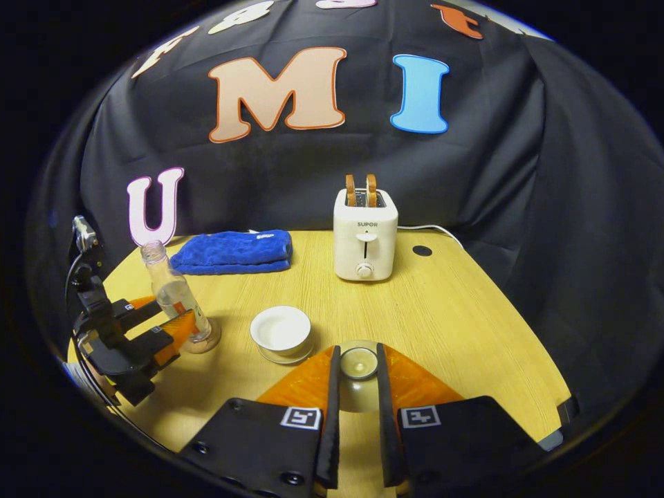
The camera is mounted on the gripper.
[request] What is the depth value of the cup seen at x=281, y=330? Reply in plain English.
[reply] Roughly 0.299 meters from the viewpoint.
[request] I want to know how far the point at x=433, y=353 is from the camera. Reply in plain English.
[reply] 0.281 meters from the camera.
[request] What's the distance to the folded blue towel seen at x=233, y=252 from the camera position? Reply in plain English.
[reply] 0.546 meters.
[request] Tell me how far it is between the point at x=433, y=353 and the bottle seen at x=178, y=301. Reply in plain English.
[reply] 0.402 meters
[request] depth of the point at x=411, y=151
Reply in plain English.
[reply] 0.536 meters from the camera.
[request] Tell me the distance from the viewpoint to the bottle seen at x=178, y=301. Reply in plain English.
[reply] I'd estimate 0.269 meters.
